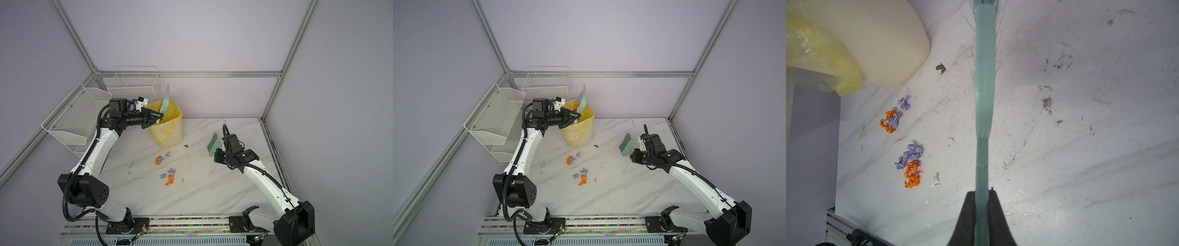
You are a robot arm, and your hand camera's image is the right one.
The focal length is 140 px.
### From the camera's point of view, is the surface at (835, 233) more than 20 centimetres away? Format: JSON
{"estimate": true}

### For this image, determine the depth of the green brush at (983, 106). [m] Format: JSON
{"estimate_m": 0.074}

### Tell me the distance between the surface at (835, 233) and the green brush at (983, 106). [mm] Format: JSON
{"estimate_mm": 807}

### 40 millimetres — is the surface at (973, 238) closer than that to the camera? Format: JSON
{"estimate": false}

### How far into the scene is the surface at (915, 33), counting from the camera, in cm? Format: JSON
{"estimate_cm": 31.7}

